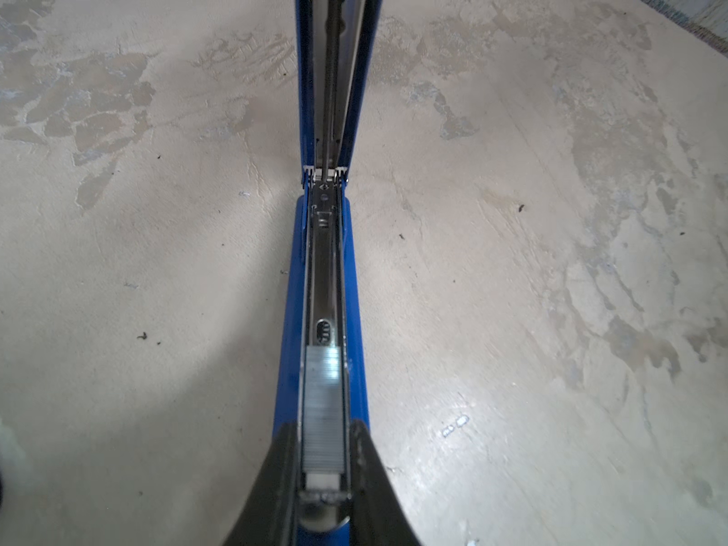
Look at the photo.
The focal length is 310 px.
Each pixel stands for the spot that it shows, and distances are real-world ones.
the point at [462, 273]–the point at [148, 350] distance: 18 centimeters.
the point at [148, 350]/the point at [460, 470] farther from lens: The point at [460, 470].
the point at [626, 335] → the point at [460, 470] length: 14 centimeters.
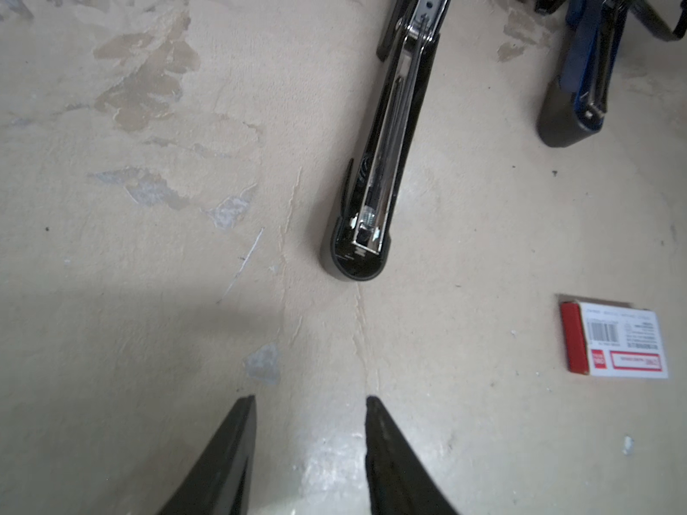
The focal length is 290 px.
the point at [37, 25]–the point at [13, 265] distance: 11 centimeters.
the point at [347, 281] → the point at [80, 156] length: 14 centimeters.
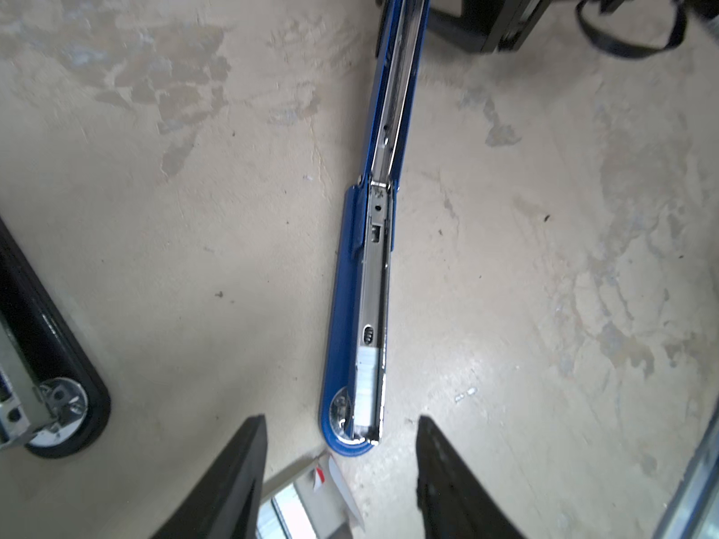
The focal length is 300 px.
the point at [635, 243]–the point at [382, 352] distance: 24 centimeters.
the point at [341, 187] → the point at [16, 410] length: 19 centimeters.
